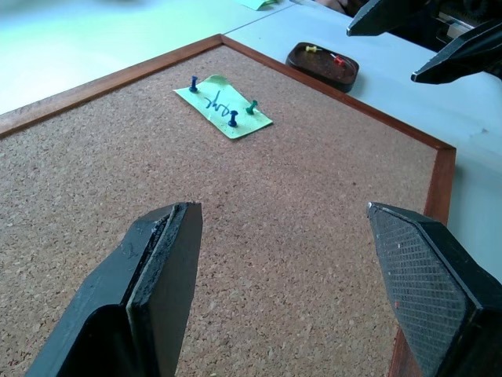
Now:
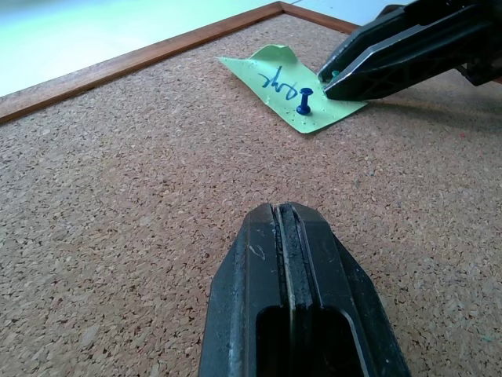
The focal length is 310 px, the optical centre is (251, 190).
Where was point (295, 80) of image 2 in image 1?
[228, 102]
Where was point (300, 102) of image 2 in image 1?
[230, 119]
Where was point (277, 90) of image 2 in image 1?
[216, 109]
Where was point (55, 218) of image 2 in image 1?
[87, 183]
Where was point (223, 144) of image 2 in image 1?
[182, 143]
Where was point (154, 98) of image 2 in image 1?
[134, 110]
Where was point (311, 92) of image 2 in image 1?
[236, 113]
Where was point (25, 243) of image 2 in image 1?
[73, 196]
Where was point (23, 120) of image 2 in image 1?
[47, 122]
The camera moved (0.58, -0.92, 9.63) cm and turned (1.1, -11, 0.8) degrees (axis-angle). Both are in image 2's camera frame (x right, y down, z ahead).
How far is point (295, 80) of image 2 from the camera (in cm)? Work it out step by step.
In image 1: (228, 102)
Lens distortion: small
Without the rotation = (228, 102) rotated by (-1.1, 11, -0.8) degrees = (287, 108)
Parallax in y = 108 - 80 = 28 px
Pixels from centre = 108 - 190 = -82 px
Depth = (focal length * move down - pixels from centre * move ahead) / parallax = (310 * (-0.92) - (-82) * 9.63) / 28 = (-285.2 - (-789.66)) / 28 = 504.46 / 28 = 18.0 cm
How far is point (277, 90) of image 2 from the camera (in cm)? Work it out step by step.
In image 1: (216, 109)
Lens distortion: small
Without the rotation = (216, 109) rotated by (-1.1, 11, -0.8) degrees = (275, 116)
Parallax in y = 116 - 90 = 26 px
Pixels from centre = 116 - 190 = -74 px
Depth = (focal length * move down - pixels from centre * move ahead) / parallax = (310 * (-0.92) - (-74) * 9.63) / 26 = (-285.2 - (-712.62)) / 26 = 427.42 / 26 = 16.4 cm
